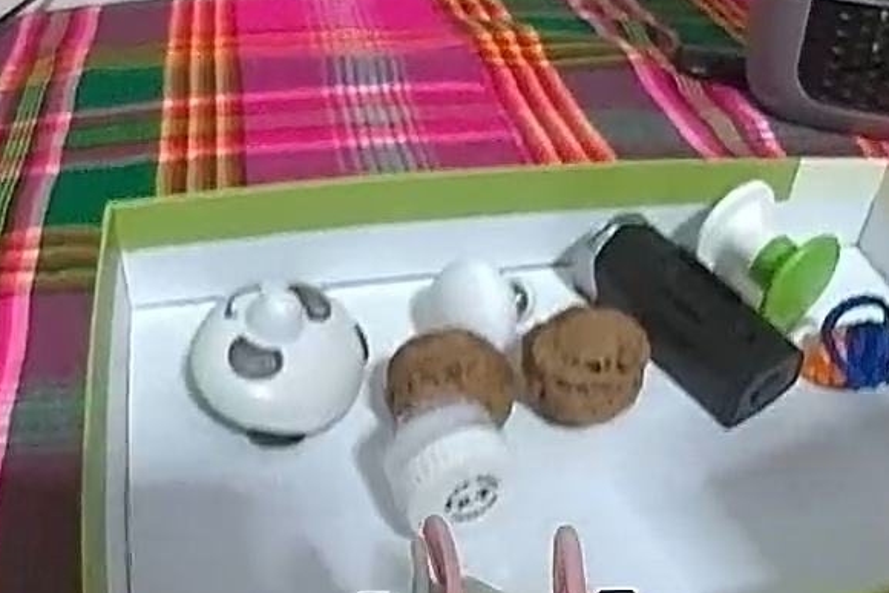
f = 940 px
[request] To move the white round gadget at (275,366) away from the middle of the image, do I slide it left or right?
[reply] left
[request] Suppose a fan blew on the white round gadget from the side that faces away from the centre of the picture. Which way would it get pushed, left or right?
[reply] right
